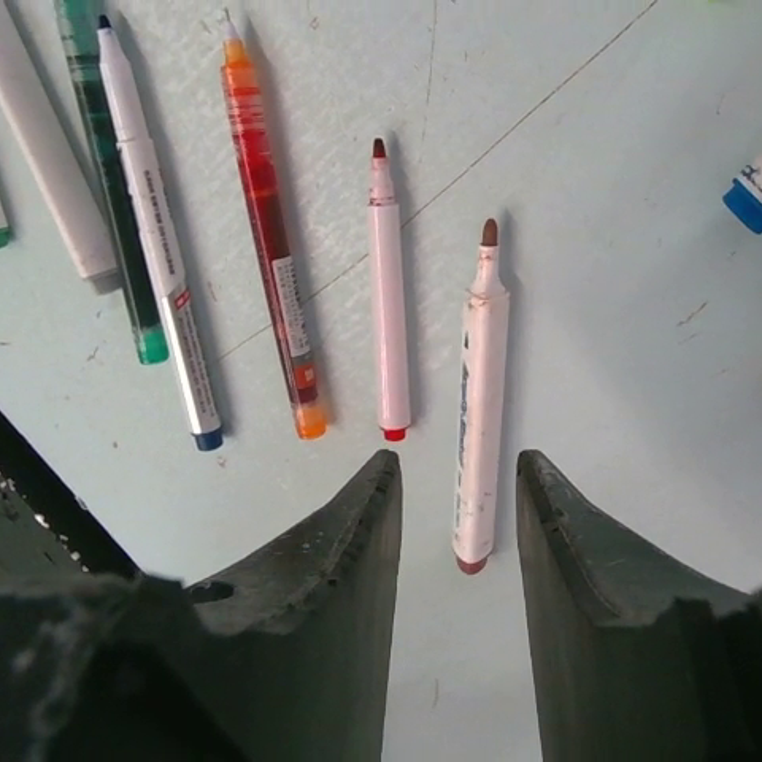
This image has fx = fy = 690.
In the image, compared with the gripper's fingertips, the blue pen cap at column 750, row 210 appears higher.
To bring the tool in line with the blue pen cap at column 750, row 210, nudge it right.
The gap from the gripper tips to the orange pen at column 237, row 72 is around 5 inches.
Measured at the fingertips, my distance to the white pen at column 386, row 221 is 3 inches.
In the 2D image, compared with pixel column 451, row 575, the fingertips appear higher.
